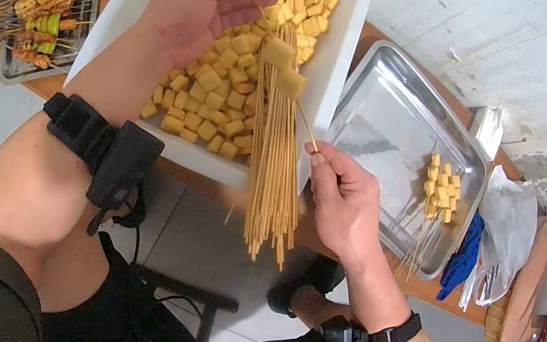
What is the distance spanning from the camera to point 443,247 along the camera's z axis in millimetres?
537

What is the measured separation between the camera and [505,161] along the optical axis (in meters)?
0.619

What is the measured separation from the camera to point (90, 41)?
0.289m

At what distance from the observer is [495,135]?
0.546m

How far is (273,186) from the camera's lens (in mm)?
336

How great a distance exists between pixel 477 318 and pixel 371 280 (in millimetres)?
672

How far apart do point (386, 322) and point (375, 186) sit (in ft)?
0.483

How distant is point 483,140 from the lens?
1.772ft

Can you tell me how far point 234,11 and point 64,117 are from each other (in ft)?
0.609

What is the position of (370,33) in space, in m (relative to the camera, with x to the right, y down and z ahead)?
(0.209, -0.281, 0.543)

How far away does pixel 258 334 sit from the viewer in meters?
0.744

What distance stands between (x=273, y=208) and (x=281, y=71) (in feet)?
0.483

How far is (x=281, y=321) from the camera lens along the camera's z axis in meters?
0.768

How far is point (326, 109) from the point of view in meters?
0.368

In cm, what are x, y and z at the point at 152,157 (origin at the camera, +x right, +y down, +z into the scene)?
(-9.5, -1.1, 21.9)

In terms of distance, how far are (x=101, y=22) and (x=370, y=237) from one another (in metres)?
0.402

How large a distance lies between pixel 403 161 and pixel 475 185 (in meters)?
0.221

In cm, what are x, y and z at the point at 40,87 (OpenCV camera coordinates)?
(-38.9, -14.3, 36.8)
